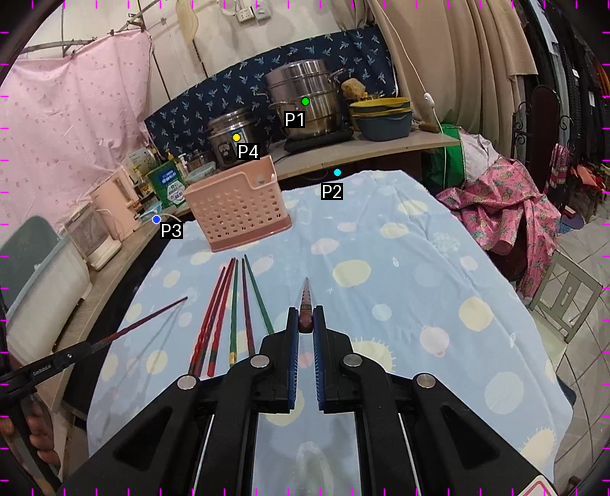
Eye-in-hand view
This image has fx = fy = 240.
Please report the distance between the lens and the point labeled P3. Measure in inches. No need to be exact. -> approximately 29 inches
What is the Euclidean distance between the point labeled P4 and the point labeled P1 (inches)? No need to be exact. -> approximately 14 inches
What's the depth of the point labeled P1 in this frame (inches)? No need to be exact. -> approximately 29 inches
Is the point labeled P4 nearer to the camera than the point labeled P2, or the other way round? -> the point labeled P2
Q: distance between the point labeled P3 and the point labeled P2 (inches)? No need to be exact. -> approximately 26 inches
